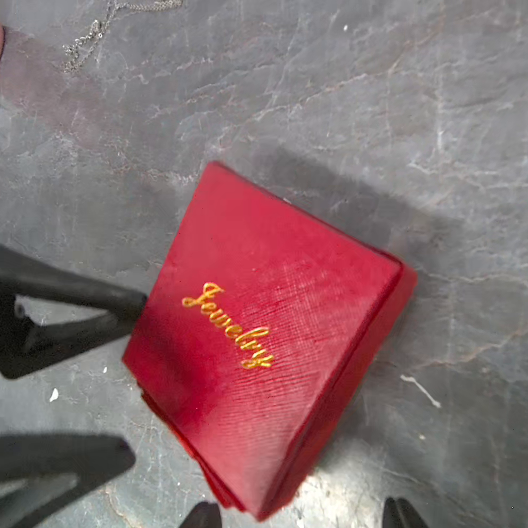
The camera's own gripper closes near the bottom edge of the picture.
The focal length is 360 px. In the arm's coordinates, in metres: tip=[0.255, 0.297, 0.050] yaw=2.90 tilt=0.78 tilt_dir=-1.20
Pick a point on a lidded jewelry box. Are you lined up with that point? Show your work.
Lidded jewelry box: pixel (265, 327)
Where the gripper would land, going straight down: (359, 479)
Error right in the image ≈ -0.016 m
Error up in the image ≈ 0.049 m
Image right, in the arm's axes = (cos(yaw), sin(yaw)) = (cos(2.90), sin(2.90)) = (-0.971, 0.239)
Image up, in the arm's axes = (-sin(yaw), cos(yaw)) = (-0.239, -0.971)
Move = error right × image right + error up × image up = -0.016 × (-0.971, 0.239) + 0.049 × (-0.239, -0.971) = (0.004, -0.051) m
Goal = tip + move = (0.255, 0.297) + (0.004, -0.051) = (0.259, 0.246) m
Length of the move = √(0.004² + (-0.051)²) = 0.051 m
Lined up (within 0.02 m)? 0.051 ≥ 0.02, so no
